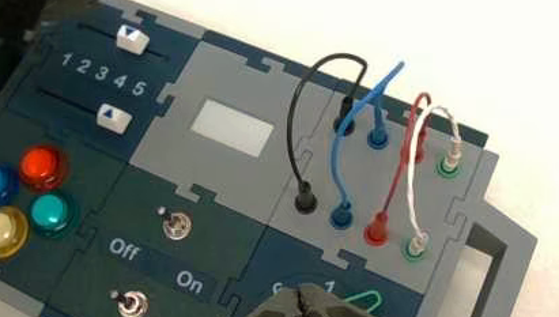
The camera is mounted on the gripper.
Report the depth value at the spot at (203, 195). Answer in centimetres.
35.3
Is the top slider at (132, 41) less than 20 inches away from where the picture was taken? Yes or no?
Yes.
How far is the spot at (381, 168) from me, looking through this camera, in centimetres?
35.4
